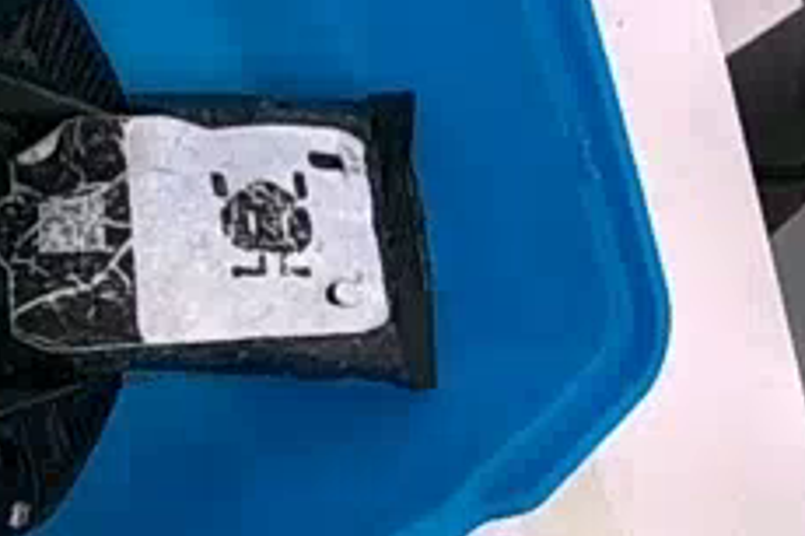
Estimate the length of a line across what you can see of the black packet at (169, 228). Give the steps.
Real size ≈ 6.6 cm
Endpoints: (169, 96), (169, 369)
Apparent size = 369 − 96 = 273 px
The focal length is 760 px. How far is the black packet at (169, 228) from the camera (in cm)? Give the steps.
Distance from the camera = focal length × real size ÷ apparent size = 760 × 6.6 ÷ 273 = 18.4 cm
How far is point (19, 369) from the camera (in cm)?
17.0
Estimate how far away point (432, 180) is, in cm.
24.0
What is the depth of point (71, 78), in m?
0.16
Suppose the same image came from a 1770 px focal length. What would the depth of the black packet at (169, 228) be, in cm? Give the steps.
Distance from the camera = focal length × real size ÷ apparent size = 1770 × 6.6 ÷ 273 = 42.8 cm
